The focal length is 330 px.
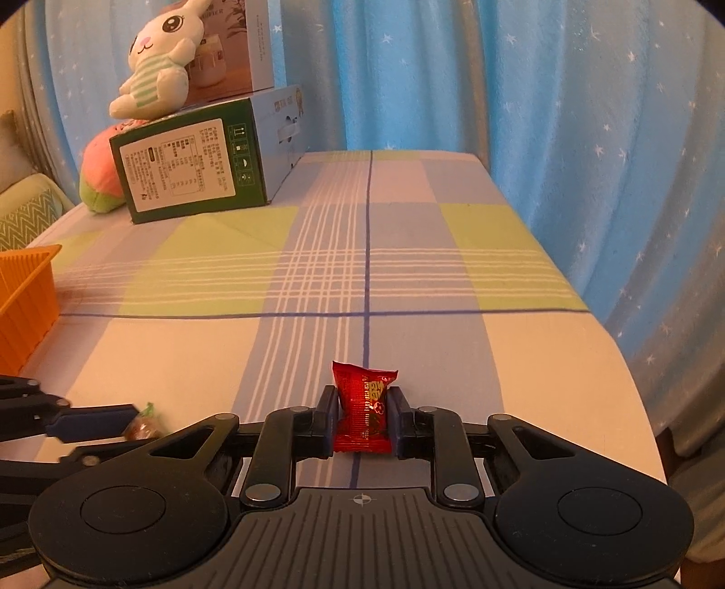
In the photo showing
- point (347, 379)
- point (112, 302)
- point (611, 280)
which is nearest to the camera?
point (347, 379)

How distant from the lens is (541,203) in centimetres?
59.0

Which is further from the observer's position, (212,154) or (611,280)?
(611,280)

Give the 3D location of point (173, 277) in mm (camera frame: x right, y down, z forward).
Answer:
(-169, -33, 272)

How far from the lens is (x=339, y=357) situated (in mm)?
199

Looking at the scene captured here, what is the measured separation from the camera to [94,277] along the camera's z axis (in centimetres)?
28.8

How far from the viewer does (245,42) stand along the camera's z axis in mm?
336

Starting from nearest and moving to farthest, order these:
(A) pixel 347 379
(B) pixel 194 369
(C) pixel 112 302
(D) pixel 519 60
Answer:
(A) pixel 347 379 → (B) pixel 194 369 → (C) pixel 112 302 → (D) pixel 519 60

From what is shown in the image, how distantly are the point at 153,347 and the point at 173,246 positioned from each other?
0.149 m

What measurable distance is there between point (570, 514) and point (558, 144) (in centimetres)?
65.4

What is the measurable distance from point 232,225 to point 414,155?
31.3 centimetres

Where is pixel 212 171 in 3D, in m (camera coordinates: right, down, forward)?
(-0.168, -0.161, 0.333)

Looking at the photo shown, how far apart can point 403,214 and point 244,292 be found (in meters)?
0.175

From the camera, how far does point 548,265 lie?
259 mm

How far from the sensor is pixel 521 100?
1.498ft

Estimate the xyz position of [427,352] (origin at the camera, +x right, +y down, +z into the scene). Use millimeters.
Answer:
(39, 23, 199)

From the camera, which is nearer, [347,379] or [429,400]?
[347,379]

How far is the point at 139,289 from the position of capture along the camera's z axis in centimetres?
26.3

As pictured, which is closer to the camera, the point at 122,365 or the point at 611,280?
the point at 122,365

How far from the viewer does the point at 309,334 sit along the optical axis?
0.214m

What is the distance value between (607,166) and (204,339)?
63.2cm

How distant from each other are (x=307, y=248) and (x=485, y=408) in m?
0.197

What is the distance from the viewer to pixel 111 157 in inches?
14.14
